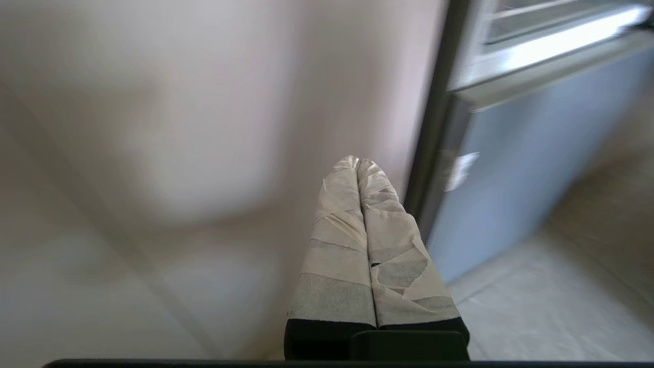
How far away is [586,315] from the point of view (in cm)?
109.4

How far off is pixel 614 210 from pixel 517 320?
0.719 metres

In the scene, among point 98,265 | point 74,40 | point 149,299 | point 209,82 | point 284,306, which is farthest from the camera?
point 284,306

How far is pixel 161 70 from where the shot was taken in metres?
0.349

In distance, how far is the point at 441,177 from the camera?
0.669 m

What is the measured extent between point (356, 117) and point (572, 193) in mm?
1358

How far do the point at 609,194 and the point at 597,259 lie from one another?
0.378 metres

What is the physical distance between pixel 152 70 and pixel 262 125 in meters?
0.149

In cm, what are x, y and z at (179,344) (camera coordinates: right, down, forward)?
(-33.2, 36.2, 75.8)

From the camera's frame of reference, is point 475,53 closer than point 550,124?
Yes

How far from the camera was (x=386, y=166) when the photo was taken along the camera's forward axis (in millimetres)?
655

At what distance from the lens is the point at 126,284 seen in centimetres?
54.2

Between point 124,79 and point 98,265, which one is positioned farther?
point 98,265

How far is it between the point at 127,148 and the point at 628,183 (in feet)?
6.236

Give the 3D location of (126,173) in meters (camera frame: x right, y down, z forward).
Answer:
(-0.244, -0.015, 0.412)

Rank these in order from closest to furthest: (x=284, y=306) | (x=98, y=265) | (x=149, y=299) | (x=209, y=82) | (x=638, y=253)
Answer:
(x=209, y=82) → (x=98, y=265) → (x=149, y=299) → (x=284, y=306) → (x=638, y=253)

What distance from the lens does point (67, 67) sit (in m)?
0.310

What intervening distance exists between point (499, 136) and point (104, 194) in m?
0.635

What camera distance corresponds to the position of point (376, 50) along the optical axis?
0.460 m

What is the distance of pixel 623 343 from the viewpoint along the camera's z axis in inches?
40.76

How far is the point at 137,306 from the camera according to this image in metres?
0.593

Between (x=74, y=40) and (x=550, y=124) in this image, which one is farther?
(x=550, y=124)

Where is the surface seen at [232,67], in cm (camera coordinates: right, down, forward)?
(-10.6, -13.4, 38.2)
